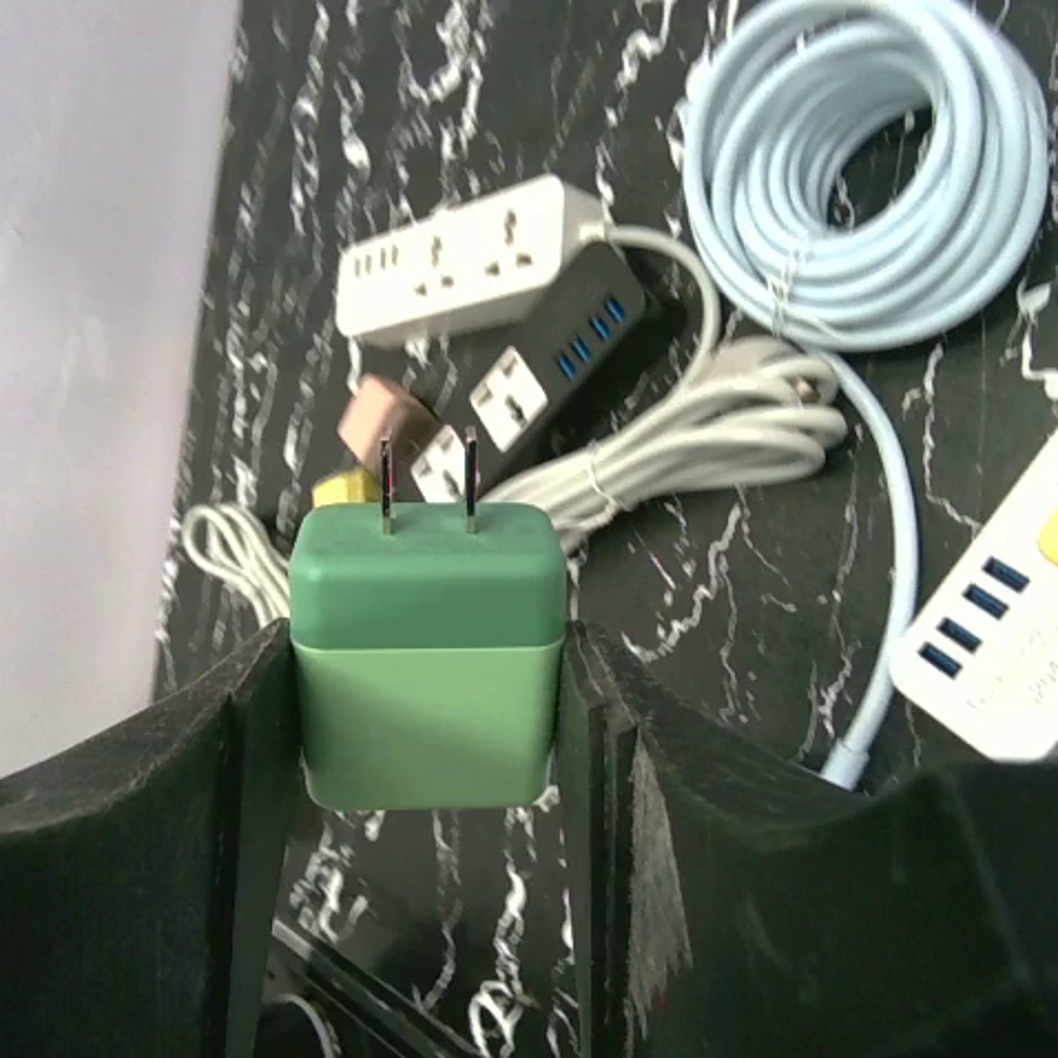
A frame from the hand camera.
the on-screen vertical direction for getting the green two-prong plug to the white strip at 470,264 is up
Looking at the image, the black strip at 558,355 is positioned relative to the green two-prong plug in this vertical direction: up.
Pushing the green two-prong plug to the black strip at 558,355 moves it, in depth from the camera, farther
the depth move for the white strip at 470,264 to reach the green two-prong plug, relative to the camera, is closer
